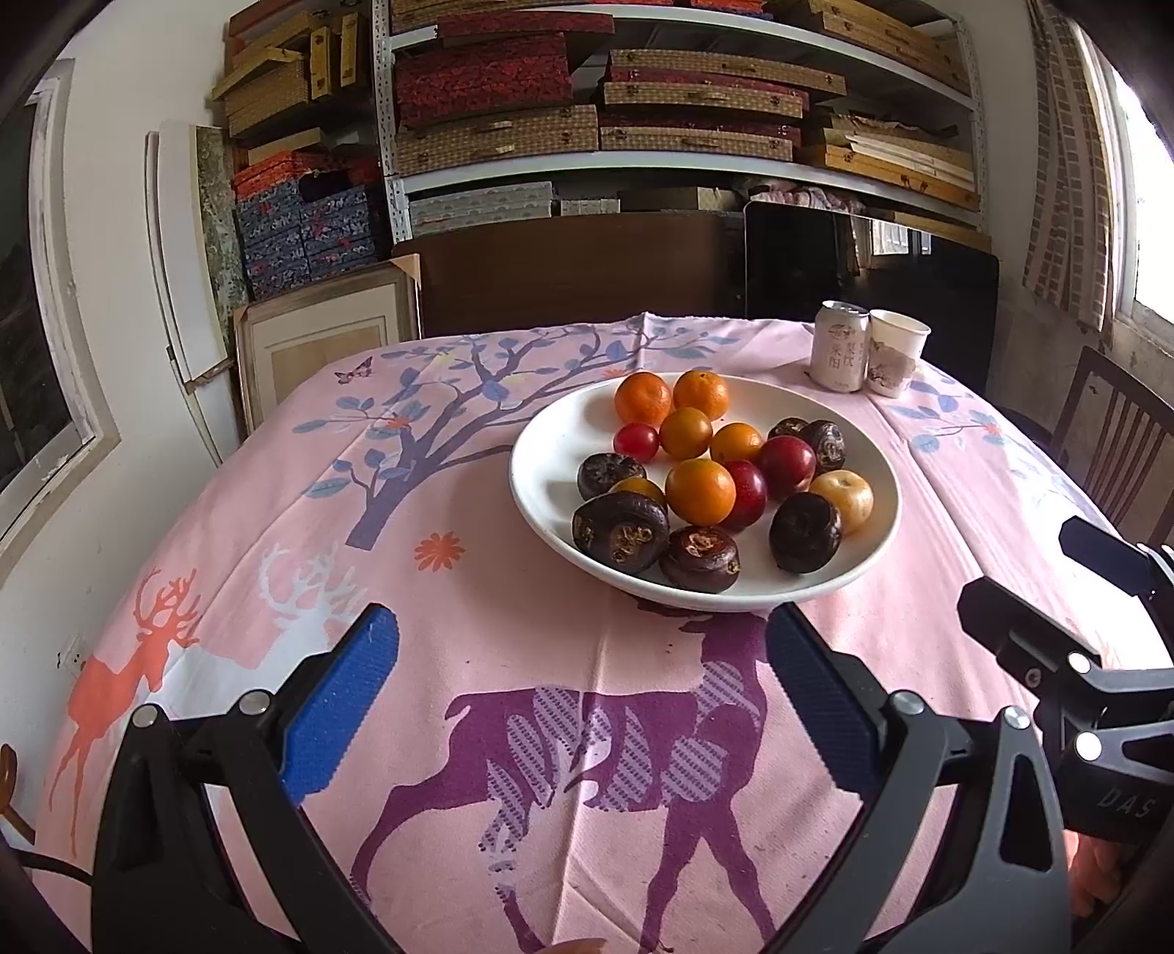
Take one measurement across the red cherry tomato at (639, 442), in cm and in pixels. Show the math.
True span: about 3.1 cm
Opposite edges: (616, 433), (657, 449)
Apparent span = sqrt((657 - 616)^2 + (449 - 433)^2) = 44 px
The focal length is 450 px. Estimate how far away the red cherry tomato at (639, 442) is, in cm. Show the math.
Distance = focal length * true span / apparent span = 450 * 3.1 / 44 = 31.7 cm
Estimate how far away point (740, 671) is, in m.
0.188
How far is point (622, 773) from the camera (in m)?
0.155
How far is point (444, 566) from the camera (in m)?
0.254
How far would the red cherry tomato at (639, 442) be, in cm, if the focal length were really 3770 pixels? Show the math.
Distance = focal length * true span / apparent span = 3770 * 3.1 / 44 = 265.6 cm
